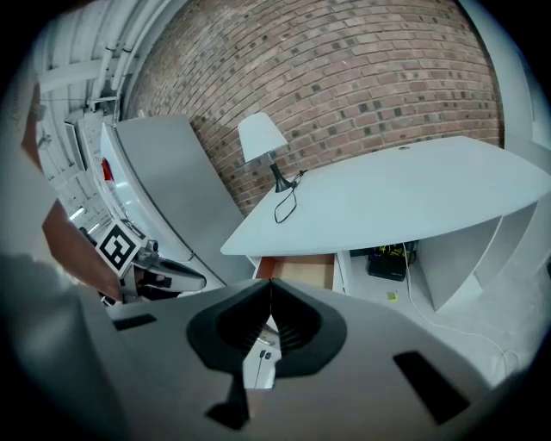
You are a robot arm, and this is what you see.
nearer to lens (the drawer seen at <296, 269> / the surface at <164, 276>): the surface at <164, 276>
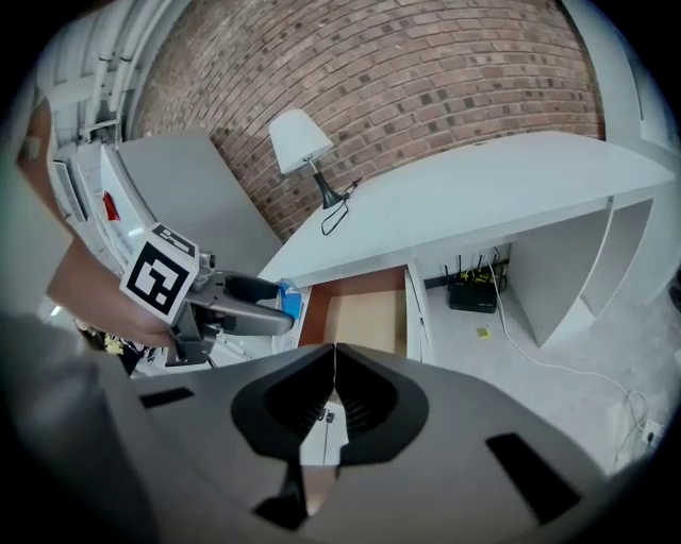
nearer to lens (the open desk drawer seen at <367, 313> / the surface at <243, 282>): the surface at <243, 282>
